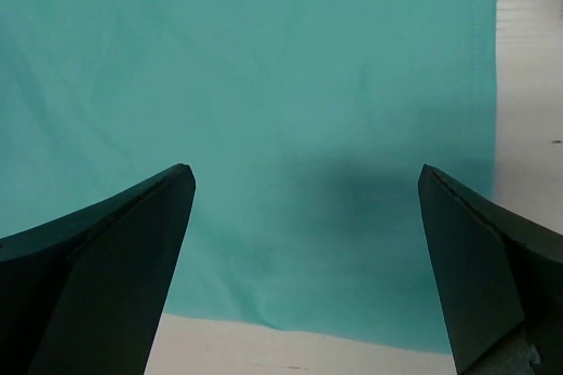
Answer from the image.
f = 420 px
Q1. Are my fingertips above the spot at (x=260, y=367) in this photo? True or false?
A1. True.

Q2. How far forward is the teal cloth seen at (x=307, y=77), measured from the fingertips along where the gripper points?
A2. 92 mm or so.

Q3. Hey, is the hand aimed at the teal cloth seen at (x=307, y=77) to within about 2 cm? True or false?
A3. False

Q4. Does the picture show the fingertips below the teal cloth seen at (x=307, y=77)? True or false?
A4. True.

